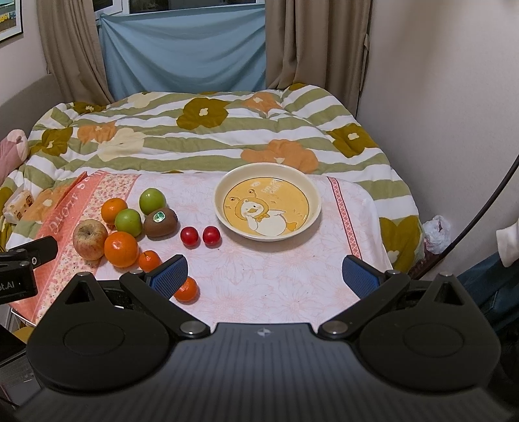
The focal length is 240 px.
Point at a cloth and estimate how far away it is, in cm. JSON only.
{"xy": [204, 49], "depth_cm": 130.9}
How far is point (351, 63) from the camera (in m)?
1.253
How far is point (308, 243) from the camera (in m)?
0.406
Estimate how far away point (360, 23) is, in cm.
105.0
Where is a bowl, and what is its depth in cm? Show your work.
Pixel: (262, 201)
Opposite edges: (213, 202), (321, 202)
Apparent size = 321 - 213 = 108 px
Real size ~ 19.5 cm
Distance from the camera = focal length * real size / apparent size = 240 * 19.5 / 108 = 43.3 cm
